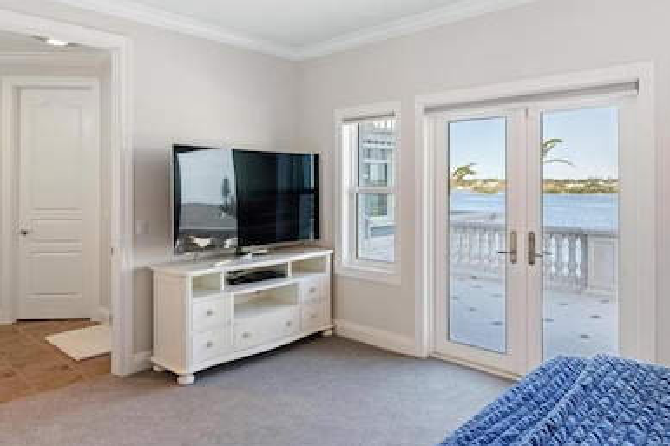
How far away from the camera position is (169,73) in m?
3.95

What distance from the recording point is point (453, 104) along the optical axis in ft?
11.7

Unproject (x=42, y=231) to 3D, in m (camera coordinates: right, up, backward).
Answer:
(-2.97, -0.06, -5.42)

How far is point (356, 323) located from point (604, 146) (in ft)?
8.35

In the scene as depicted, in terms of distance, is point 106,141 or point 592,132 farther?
point 106,141

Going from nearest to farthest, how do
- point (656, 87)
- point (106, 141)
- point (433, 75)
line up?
1. point (656, 87)
2. point (433, 75)
3. point (106, 141)

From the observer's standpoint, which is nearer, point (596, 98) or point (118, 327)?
point (596, 98)

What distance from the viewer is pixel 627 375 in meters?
1.84

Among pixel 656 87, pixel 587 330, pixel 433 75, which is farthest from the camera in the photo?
pixel 433 75

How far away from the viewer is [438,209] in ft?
12.6

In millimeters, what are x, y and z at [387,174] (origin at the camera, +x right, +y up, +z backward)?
(484, 435, -4229)

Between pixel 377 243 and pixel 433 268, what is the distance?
0.66 m

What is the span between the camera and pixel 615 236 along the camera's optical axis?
291 centimetres

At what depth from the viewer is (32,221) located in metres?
5.40

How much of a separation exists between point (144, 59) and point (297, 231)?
1838mm

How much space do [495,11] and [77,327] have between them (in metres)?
4.78

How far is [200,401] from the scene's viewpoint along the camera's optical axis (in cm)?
334

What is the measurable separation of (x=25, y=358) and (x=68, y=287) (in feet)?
4.04

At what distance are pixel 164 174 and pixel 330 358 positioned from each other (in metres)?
1.96

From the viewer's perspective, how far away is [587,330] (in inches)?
123

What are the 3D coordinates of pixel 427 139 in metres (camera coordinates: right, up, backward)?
(0.76, 0.68, -3.83)

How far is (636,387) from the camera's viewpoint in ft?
5.69

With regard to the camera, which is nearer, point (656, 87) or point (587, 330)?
point (656, 87)
